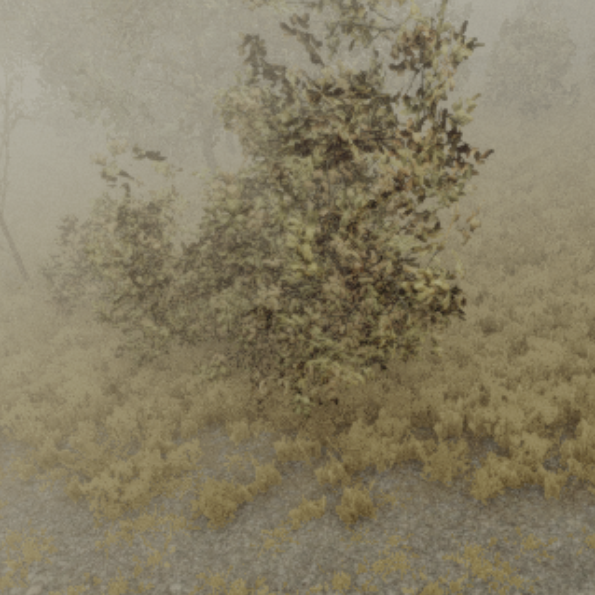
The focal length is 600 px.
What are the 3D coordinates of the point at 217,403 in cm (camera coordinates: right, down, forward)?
(-131, 181, 979)

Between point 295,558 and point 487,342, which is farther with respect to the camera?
point 487,342

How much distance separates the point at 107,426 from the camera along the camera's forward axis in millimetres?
9464

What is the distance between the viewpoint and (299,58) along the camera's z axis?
78.0 ft

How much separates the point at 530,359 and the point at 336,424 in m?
3.31

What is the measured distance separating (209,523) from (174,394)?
3731mm

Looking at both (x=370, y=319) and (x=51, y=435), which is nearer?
(x=370, y=319)

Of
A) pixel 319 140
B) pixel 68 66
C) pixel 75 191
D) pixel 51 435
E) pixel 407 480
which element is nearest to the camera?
pixel 319 140

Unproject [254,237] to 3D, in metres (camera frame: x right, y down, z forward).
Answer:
(-0.73, -0.97, 10.88)

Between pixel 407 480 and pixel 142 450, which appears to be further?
pixel 142 450

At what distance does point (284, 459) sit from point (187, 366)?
3237mm

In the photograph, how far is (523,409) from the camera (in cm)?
847

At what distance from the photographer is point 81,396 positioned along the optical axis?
1034cm

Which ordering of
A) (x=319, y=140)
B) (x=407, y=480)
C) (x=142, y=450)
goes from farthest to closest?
(x=142, y=450) → (x=407, y=480) → (x=319, y=140)

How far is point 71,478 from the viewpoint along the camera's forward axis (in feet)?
27.8

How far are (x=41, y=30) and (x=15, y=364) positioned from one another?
12138 mm

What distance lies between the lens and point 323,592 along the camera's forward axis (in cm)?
644

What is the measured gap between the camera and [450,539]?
268 inches

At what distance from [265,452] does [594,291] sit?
6900mm

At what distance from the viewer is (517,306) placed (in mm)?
11072

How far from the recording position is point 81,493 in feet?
28.4

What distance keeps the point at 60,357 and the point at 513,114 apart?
19455 millimetres
